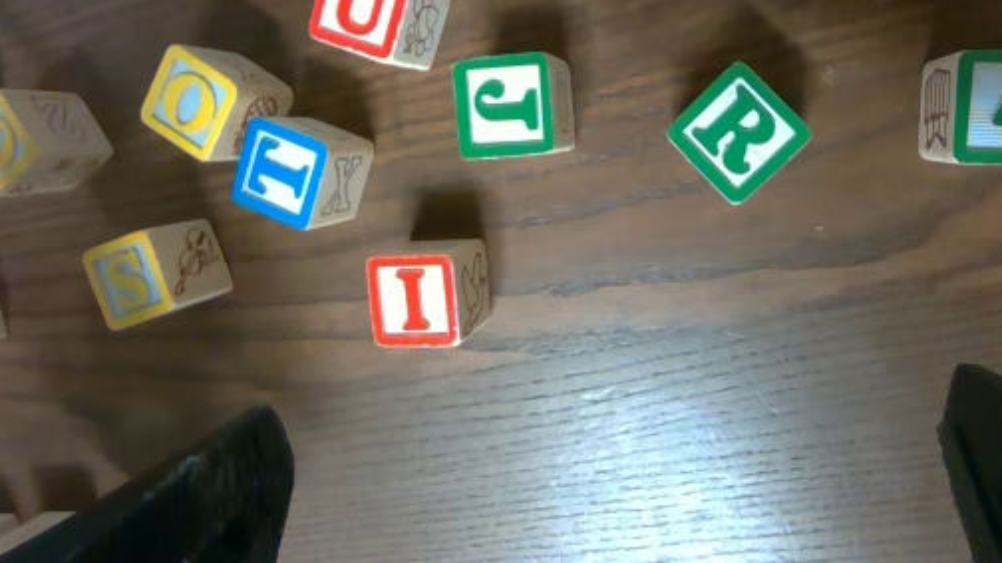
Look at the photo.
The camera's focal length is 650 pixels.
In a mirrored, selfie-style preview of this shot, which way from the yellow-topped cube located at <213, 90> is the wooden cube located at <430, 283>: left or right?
Left.
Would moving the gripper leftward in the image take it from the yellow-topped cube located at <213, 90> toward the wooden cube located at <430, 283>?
No.
